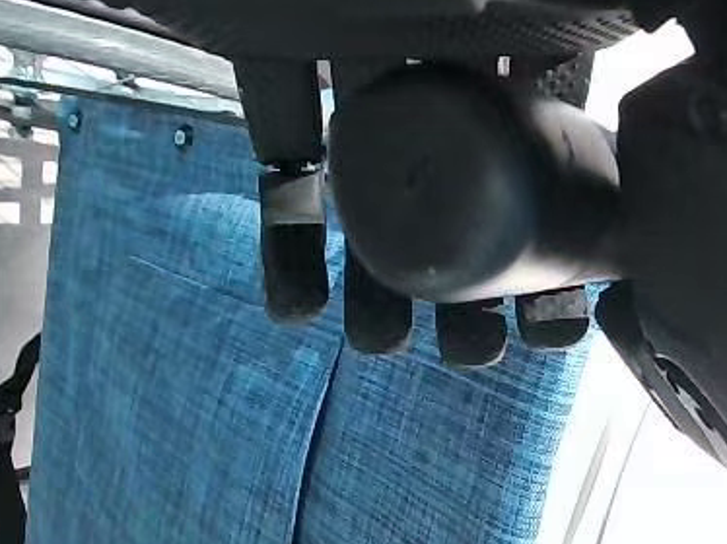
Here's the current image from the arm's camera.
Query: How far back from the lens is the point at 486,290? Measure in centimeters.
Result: 8.7 centimeters
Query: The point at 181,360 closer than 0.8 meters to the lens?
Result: yes
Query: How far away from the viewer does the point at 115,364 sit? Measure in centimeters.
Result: 42.5 centimeters
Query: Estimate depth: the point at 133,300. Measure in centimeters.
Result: 40.9 centimeters
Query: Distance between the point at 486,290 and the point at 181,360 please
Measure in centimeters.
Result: 32.8 centimeters
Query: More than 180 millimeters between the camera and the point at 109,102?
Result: yes
